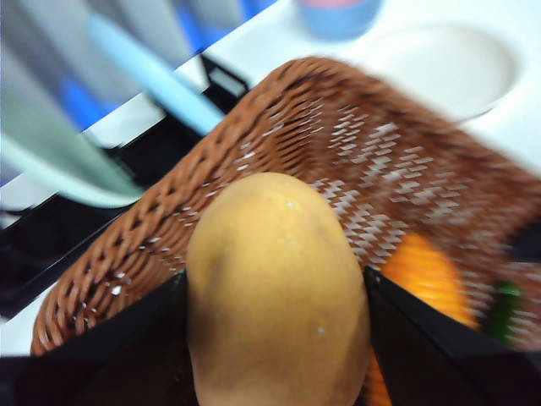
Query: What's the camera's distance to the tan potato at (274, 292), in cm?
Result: Around 9.9 cm
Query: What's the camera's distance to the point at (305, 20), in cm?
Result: Around 60.1 cm
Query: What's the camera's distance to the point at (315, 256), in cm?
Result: Around 10.5 cm
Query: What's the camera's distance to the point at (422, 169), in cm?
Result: Around 27.8 cm
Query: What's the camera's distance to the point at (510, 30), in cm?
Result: Around 55.2 cm
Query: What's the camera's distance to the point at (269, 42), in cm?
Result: Around 66.1 cm
